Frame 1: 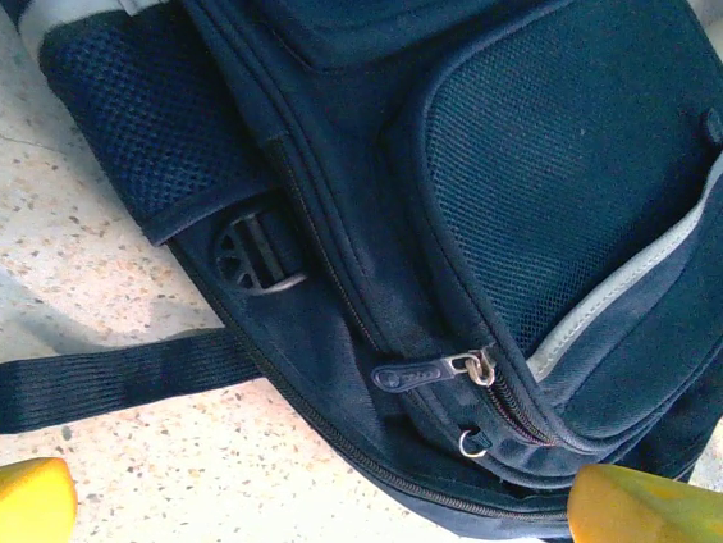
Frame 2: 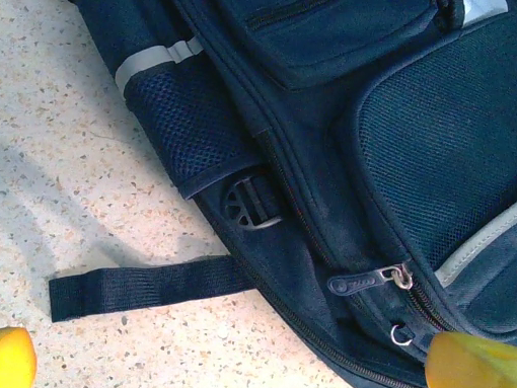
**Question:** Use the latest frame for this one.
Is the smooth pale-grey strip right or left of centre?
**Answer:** left

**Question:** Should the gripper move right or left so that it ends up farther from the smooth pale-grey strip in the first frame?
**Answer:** left

